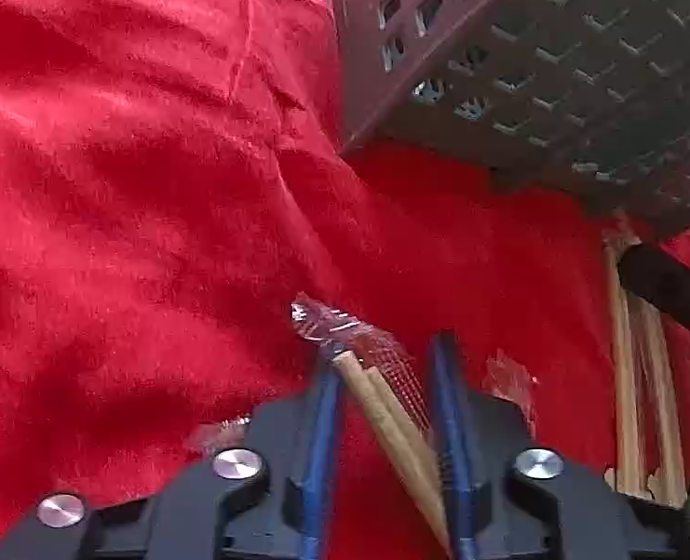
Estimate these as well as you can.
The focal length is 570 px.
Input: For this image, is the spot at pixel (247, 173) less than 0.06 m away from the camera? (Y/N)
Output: N
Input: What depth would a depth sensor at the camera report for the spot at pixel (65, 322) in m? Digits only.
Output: 0.090
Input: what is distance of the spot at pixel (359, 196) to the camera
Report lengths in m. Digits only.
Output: 0.133
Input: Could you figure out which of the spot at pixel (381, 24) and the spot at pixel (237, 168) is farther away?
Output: spot at pixel (381, 24)
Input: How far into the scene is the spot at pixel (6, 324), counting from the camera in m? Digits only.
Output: 0.083
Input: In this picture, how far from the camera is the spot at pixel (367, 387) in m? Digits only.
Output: 0.115
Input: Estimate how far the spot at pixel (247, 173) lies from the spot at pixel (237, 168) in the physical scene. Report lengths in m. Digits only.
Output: 0.002
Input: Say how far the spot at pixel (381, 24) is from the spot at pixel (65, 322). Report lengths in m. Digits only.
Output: 0.102
